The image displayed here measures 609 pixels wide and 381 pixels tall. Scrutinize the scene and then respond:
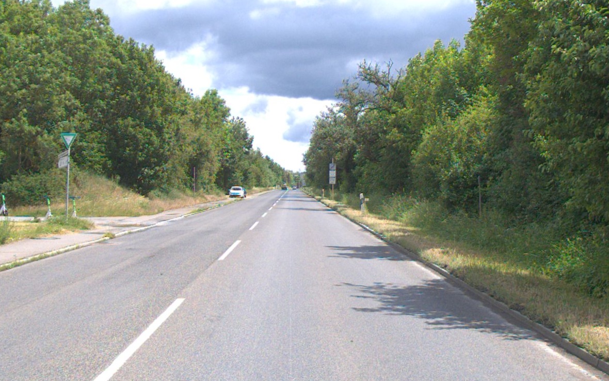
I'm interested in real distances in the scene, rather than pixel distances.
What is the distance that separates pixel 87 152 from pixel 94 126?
13.8ft

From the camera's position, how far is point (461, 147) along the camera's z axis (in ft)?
105

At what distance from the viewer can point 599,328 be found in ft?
26.6

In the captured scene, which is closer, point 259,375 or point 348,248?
point 259,375

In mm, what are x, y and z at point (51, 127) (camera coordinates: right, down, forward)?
(-14383, -3432, 47617)

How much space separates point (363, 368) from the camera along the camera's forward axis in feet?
23.2

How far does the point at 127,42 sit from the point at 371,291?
45.9 metres

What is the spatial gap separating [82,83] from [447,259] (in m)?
40.6

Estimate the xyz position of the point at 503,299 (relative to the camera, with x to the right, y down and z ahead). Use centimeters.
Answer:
(265, 138, 1108)

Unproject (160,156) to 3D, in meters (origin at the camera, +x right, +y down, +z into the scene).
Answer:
(-9.50, -2.15, 55.04)

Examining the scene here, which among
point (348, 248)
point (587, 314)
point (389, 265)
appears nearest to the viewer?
point (587, 314)

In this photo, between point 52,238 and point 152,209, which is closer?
point 52,238

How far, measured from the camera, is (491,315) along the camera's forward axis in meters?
10.3

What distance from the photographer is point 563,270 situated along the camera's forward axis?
14.8 m

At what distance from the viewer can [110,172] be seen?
169 ft

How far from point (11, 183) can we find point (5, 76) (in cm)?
560

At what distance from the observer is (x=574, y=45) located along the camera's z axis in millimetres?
10655

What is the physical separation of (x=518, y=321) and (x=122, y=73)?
4626cm

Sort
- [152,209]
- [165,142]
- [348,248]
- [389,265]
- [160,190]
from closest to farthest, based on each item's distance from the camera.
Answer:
[389,265]
[348,248]
[152,209]
[165,142]
[160,190]

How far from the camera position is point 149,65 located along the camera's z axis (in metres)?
53.6

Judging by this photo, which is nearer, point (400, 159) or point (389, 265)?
point (389, 265)

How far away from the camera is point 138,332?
8777 millimetres

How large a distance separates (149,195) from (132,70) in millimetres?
8114
